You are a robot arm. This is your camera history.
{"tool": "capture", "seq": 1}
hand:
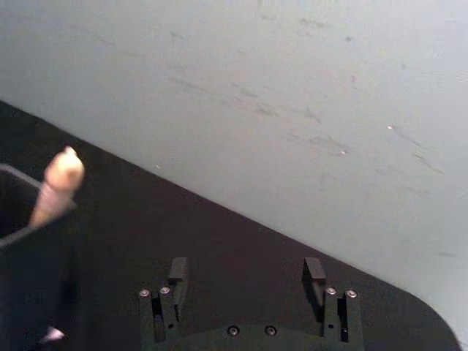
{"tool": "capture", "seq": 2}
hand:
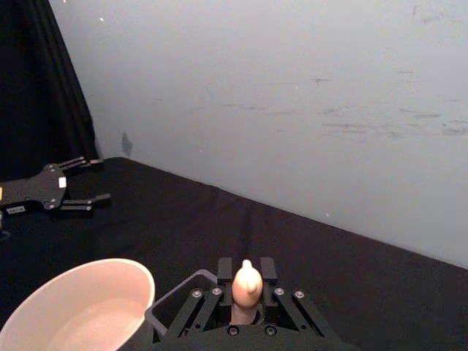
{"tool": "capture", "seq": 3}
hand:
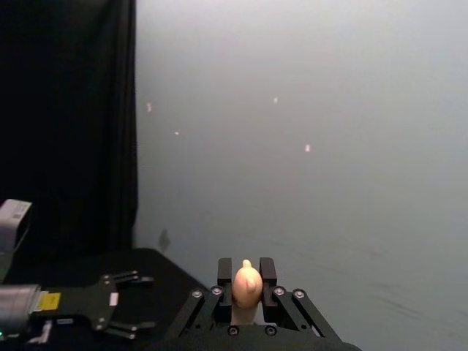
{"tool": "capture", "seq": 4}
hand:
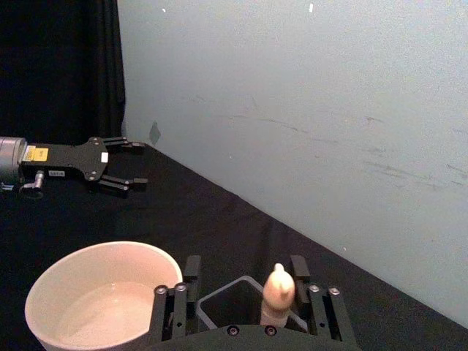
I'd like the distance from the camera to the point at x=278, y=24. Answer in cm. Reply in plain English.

Measured from the camera, the point at x=278, y=24 is 47cm away.

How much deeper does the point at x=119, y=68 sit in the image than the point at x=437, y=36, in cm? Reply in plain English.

The camera's distance to the point at x=119, y=68 is greater than its distance to the point at x=437, y=36 by 60cm.

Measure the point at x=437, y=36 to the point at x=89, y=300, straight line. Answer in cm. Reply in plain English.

The point at x=437, y=36 and the point at x=89, y=300 are 48cm apart.

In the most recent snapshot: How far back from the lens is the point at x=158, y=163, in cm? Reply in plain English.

The point at x=158, y=163 is at a depth of 76cm.

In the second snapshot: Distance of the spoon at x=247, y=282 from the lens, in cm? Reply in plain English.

By my estimate, the spoon at x=247, y=282 is 14cm from the camera.

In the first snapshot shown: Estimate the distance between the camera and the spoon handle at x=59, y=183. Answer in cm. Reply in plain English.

The spoon handle at x=59, y=183 appears at a camera distance of 16cm.

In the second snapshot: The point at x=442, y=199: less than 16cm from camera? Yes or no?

No.

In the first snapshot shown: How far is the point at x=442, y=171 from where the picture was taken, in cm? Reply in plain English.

The point at x=442, y=171 has a depth from the camera of 35cm.

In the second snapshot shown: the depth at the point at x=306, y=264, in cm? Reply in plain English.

The distance between the lens and the point at x=306, y=264 is 38cm.

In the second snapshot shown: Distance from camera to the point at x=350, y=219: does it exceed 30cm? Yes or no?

Yes.

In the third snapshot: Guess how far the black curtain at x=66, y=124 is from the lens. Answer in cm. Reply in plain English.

The distance from the camera to the black curtain at x=66, y=124 is 89cm.

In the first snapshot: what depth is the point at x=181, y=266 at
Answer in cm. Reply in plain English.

In camera coordinates, the point at x=181, y=266 has a depth of 15cm.

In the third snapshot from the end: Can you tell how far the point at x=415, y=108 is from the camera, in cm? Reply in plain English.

The z-distance from the camera to the point at x=415, y=108 is 32cm.

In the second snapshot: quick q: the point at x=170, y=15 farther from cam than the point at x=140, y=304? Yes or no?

Yes.

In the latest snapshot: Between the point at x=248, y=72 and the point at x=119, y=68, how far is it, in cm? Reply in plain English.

The straight-line distance between the point at x=119, y=68 and the point at x=248, y=72 is 57cm.

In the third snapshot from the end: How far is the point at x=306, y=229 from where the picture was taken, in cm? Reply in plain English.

The range from the camera to the point at x=306, y=229 is 44cm.

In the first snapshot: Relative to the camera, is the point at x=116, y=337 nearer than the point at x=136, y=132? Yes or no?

Yes.

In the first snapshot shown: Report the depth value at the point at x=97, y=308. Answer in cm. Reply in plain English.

The photo places the point at x=97, y=308 at a depth of 26cm.

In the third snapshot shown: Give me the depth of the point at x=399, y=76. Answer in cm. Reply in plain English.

Along the camera's viewing axis, the point at x=399, y=76 is 37cm out.

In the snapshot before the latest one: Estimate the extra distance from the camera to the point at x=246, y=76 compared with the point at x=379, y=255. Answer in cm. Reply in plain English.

From the camera, the point at x=246, y=76 is more distant than the point at x=379, y=255 by 19cm.

